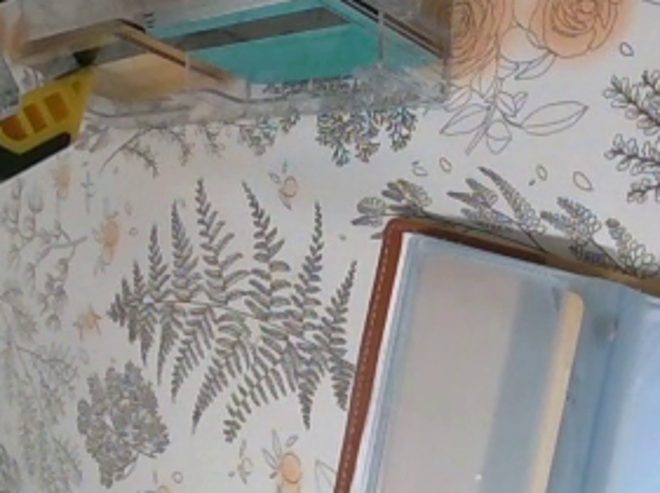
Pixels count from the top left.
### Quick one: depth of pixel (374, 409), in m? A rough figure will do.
It's about 0.29 m away.

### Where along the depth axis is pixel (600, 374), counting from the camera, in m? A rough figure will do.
I'd estimate 0.24 m.

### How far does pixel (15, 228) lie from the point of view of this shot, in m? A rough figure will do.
0.50 m from the camera.

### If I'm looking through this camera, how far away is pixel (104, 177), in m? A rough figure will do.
Its depth is about 0.43 m.

